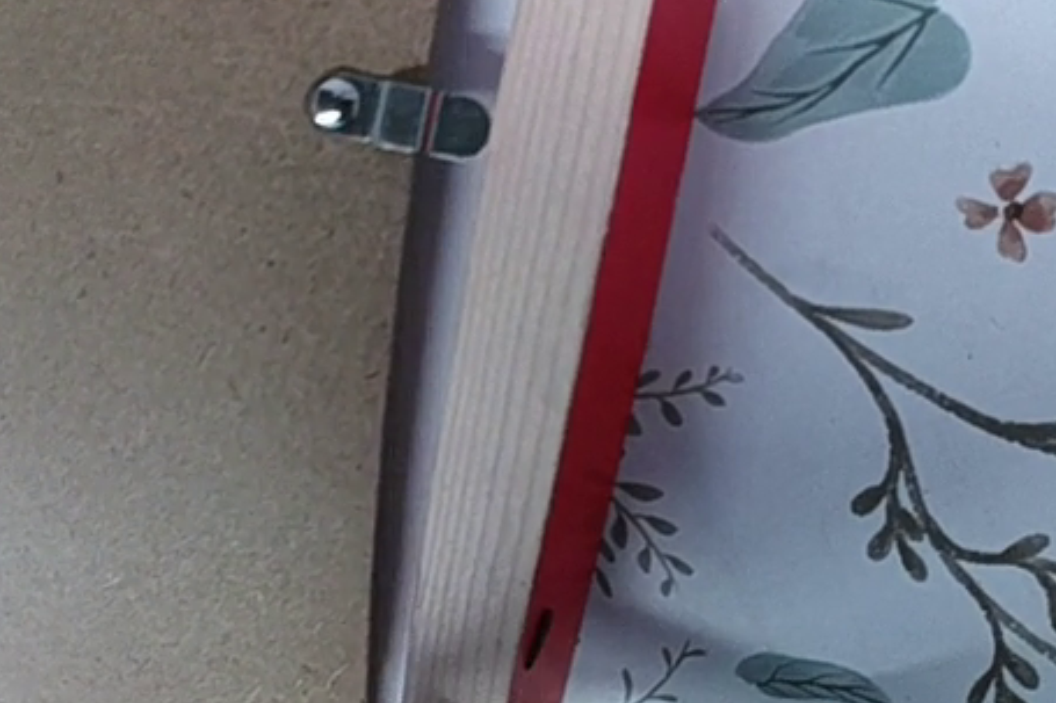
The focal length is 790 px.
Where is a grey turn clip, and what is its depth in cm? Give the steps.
Pixel: (391, 114)
Opposite edges: (391, 149), (404, 80)
Span in pixels = √((404 − 391)² + (149 − 80)²) = 70 px
Real span ≈ 1.0 cm
Depth = focal length × real span / span in pixels = 790 × 1.0 / 70 = 11.3 cm
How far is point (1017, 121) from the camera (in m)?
0.08
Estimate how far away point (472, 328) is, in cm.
9.8
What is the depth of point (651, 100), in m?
0.09
